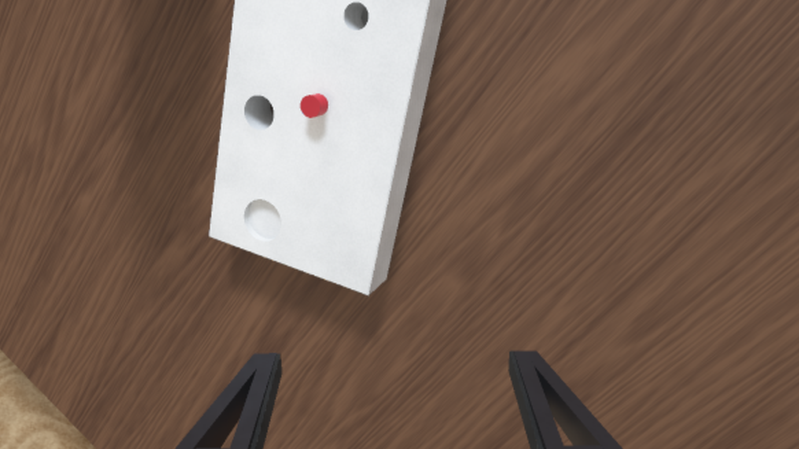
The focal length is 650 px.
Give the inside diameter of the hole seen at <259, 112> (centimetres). About 1.3 centimetres.
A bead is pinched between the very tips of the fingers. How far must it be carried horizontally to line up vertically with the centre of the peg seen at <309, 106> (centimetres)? About 8.0 centimetres.
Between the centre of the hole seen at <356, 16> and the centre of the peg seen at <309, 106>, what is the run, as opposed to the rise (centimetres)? About 3.5 centimetres.
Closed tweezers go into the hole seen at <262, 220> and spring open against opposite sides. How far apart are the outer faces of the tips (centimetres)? About 1.7 centimetres.
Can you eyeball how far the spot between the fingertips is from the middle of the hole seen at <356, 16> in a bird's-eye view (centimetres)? About 8.6 centimetres.
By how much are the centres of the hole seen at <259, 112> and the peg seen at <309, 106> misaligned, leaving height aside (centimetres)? About 2.6 centimetres.
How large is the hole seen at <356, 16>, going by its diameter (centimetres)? About 0.9 centimetres.
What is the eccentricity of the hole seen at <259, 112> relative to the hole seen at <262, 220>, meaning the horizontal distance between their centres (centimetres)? About 4.3 centimetres.
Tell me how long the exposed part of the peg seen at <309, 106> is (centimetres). About 0.7 centimetres.
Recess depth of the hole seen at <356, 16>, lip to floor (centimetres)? About 1.5 centimetres.
